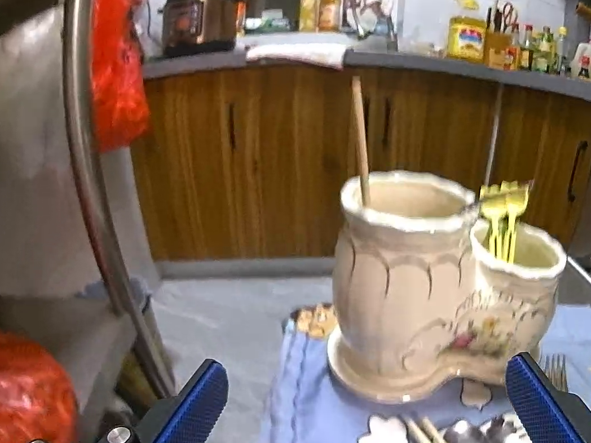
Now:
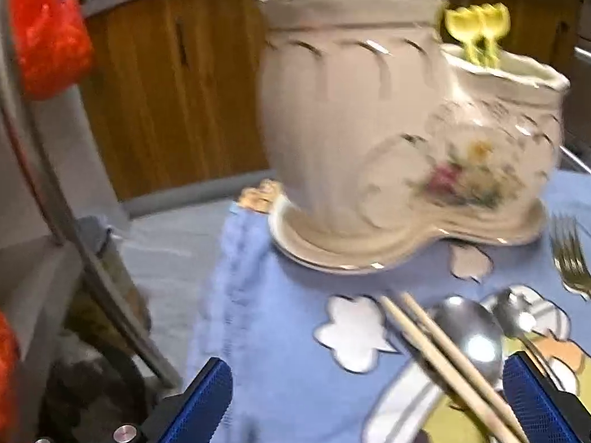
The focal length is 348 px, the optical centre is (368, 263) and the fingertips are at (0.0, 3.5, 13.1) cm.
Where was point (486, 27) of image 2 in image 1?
[510, 204]
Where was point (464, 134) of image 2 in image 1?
[481, 313]
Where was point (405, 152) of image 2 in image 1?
[438, 330]
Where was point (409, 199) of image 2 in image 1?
[436, 355]
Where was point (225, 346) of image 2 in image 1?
out of view
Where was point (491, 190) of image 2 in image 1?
[496, 348]
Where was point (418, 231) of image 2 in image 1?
[440, 373]
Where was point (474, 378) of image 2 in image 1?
out of view
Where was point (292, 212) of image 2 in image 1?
[346, 349]
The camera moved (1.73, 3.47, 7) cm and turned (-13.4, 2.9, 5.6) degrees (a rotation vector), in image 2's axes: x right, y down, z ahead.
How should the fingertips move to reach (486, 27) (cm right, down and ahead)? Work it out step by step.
In image 1: (510, 204)
Lens distortion: too large to triangulate
Depth ≈ 17.3 cm
Right of the camera ≈ 7.4 cm
Down from the camera ≈ -14.9 cm
Offset = (right, down, depth) − fingertips = (7.4, -14.9, 17.3) − (0.0, 3.5, 13.1) = (7.4, -18.4, 4.2) cm
Between the fingers? no
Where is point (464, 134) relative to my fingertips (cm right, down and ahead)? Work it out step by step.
In image 1: (481, 313)
Lens distortion: too large to triangulate
Depth ≈ 15.1 cm
Right of the camera ≈ 4.5 cm
Down from the camera ≈ -6.0 cm
Offset = (right, down, depth) − fingertips = (4.5, -6.0, 15.1) − (0.0, 3.5, 13.1) = (4.5, -9.5, 2.0) cm
Between the fingers? no
